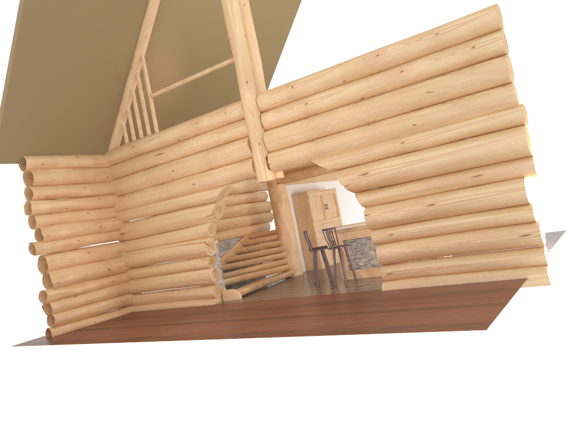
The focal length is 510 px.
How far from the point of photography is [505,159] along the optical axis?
8.46m

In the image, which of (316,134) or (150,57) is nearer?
(316,134)

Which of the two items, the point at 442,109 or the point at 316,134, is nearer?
the point at 442,109

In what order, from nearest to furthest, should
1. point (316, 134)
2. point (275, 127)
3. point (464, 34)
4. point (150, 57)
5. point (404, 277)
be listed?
point (464, 34) < point (404, 277) < point (316, 134) < point (275, 127) < point (150, 57)

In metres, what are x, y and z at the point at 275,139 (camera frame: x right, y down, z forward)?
(-0.39, -1.72, 10.84)

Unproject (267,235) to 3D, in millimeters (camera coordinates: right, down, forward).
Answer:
(-812, 445, 15488)

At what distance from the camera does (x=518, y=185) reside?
8.32 m

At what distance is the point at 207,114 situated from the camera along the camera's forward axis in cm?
1196

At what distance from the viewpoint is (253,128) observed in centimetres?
1103

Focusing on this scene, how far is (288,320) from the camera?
8631mm

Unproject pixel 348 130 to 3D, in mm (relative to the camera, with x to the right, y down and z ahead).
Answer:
(1067, -1766, 10009)

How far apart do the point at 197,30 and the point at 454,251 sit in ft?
31.6

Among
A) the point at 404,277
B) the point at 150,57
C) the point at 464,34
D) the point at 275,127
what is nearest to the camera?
the point at 464,34

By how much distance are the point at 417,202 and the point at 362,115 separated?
196cm

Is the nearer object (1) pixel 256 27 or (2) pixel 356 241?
(2) pixel 356 241

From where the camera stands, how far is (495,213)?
339 inches

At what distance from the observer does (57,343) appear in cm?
1098

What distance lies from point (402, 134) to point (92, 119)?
820 cm

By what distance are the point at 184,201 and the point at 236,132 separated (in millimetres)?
2321

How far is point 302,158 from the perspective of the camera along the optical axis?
1056 centimetres

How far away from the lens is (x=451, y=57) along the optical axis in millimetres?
8746

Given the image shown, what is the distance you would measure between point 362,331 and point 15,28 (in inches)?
373

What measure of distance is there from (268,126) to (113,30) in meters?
4.72
